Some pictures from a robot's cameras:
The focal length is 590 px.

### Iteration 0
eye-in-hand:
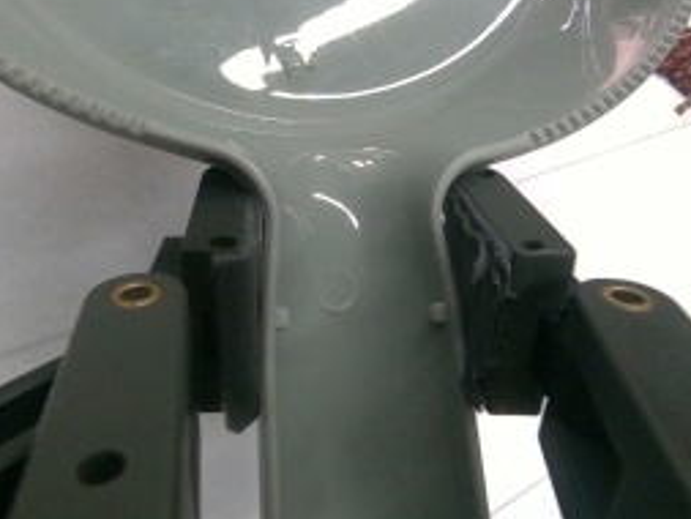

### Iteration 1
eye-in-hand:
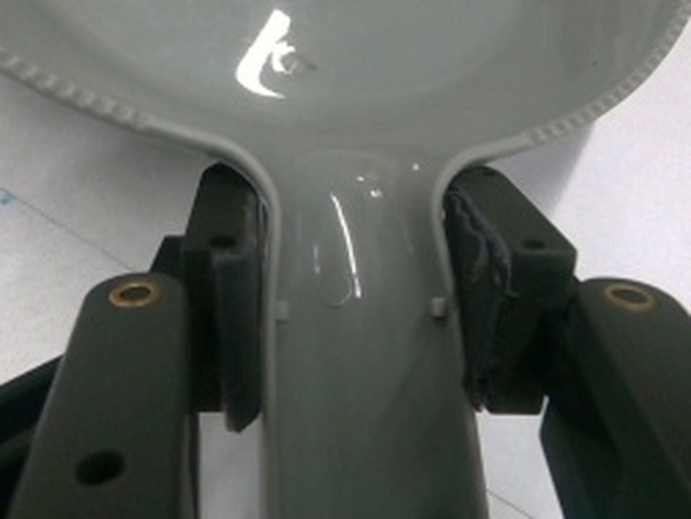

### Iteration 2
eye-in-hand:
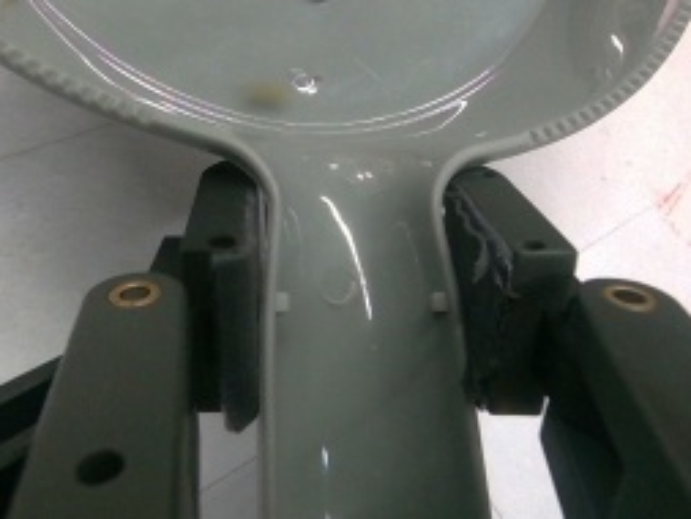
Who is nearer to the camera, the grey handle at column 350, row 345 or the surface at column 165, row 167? The grey handle at column 350, row 345
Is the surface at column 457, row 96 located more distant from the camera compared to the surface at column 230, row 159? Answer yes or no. Yes
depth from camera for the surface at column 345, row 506 ~7.6 cm
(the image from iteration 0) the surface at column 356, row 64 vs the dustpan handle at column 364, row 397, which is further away The surface at column 356, row 64
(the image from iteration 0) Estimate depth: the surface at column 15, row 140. ~17.5 cm
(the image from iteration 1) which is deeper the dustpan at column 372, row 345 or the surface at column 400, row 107 The surface at column 400, row 107
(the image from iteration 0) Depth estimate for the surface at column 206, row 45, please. ~12.6 cm
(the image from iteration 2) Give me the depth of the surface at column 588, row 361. ~7.0 cm
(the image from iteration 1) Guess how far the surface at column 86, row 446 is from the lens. ~5.4 cm
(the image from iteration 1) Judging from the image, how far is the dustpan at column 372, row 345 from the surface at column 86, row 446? ~4.8 cm
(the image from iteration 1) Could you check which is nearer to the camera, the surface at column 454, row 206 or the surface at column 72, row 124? The surface at column 454, row 206
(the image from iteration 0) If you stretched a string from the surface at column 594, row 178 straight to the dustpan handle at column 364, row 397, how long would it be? ~19.3 cm
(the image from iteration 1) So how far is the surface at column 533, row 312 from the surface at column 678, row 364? ~1.9 cm
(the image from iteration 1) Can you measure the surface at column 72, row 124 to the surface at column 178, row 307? ~6.7 cm
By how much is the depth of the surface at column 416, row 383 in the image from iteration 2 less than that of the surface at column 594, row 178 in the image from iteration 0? 16.6 cm
